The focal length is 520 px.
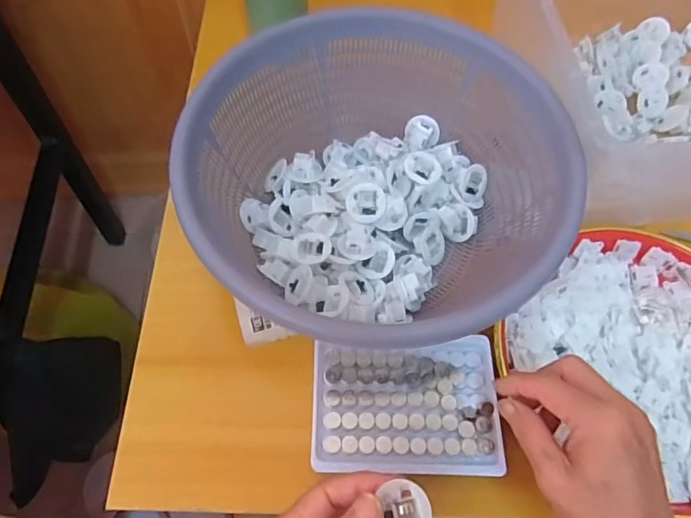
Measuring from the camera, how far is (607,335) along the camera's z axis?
16.47 inches

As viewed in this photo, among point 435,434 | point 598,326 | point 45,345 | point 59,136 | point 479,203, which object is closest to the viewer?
point 435,434

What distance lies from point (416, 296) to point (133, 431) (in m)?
0.236

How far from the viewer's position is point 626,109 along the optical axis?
51.7 cm

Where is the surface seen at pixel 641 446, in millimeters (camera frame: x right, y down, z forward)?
(158, 100, 287)

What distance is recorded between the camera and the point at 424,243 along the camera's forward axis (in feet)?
1.452

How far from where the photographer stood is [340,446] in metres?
0.354

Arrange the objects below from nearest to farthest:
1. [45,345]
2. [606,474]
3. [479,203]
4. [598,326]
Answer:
[606,474]
[598,326]
[479,203]
[45,345]

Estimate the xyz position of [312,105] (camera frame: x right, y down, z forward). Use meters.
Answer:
(-0.031, -0.147, 0.494)

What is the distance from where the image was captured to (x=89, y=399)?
2.276 feet

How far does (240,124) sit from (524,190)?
24.4 centimetres

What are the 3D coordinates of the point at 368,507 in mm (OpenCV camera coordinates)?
(11, 124, 264)

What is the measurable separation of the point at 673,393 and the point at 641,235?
133 mm

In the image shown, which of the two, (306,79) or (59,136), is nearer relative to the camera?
(306,79)

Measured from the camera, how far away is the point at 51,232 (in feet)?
3.283

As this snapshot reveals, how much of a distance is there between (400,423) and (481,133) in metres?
0.338

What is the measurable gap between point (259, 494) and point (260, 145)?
11.38 inches

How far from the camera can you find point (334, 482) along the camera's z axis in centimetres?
29.0

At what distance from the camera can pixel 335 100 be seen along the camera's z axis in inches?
20.13

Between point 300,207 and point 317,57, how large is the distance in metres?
0.137

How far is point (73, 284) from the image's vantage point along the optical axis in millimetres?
890

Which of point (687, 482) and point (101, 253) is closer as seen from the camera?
point (687, 482)

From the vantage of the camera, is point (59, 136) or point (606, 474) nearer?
point (606, 474)
